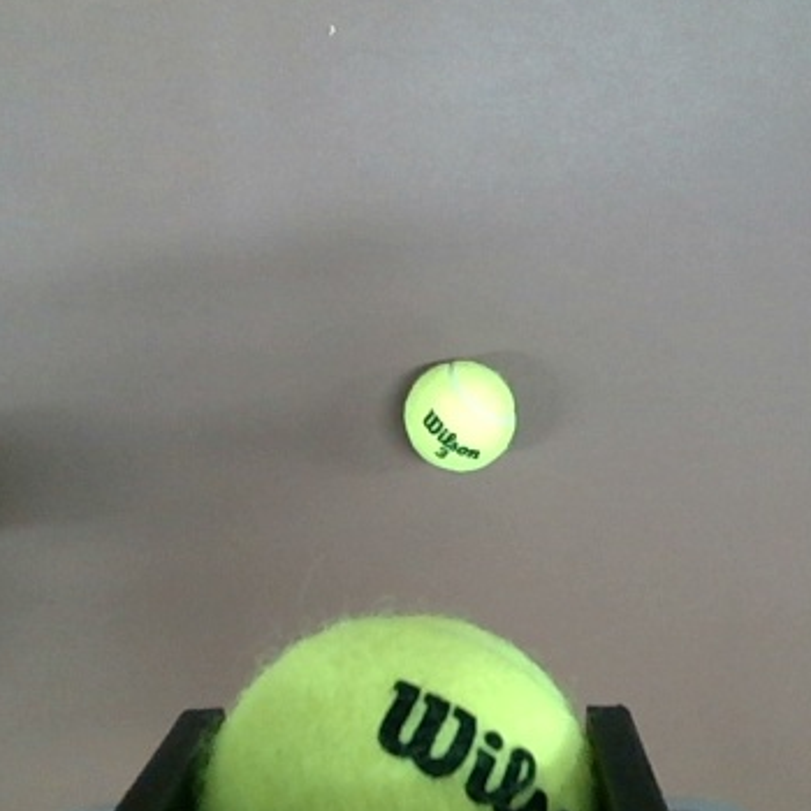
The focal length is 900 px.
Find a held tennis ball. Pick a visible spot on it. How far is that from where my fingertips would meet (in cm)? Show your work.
Where the fingertips would meet: at (405, 742), depth ≈ 16.4 cm
Held tennis ball: at (399, 793), depth ≈ 11.6 cm
Ahead = object depth − fingertip depth = 11.6 − 16.4 = -4.8 cm
Right of the fingertips ≈ 0.2 cm
Down from the fingertips ≈ -1.1 cm
Straight-line distance = √(ahead² + right² + down²) = √((-4.8)² + 0.2² + (-1.1)²) = 4.9 cm
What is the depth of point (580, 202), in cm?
55.2
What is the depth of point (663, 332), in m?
0.576
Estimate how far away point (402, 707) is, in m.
0.122
